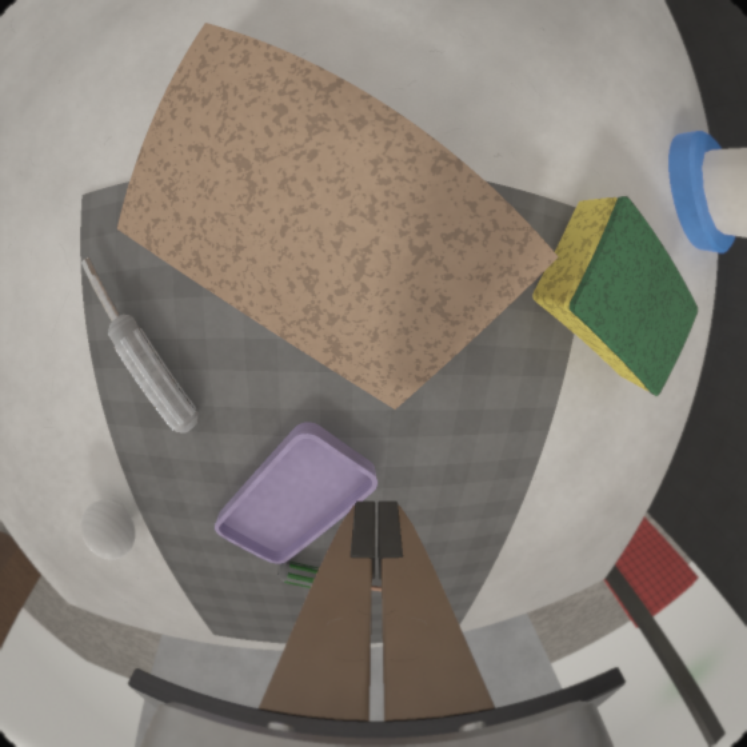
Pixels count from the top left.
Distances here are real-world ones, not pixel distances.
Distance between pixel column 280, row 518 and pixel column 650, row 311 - 21.9 centimeters
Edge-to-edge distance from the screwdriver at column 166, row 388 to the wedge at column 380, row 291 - 1.9 centimeters
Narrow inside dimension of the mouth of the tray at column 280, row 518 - 4.4 centimeters
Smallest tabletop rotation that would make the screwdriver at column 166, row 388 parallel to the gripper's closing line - 62 deg
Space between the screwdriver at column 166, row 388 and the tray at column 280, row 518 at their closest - 3.9 centimeters
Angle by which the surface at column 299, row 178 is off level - 20 deg
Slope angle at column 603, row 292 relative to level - 0 deg
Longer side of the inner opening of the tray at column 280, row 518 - 8.9 centimeters
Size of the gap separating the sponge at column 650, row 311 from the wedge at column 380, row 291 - 1.7 centimeters
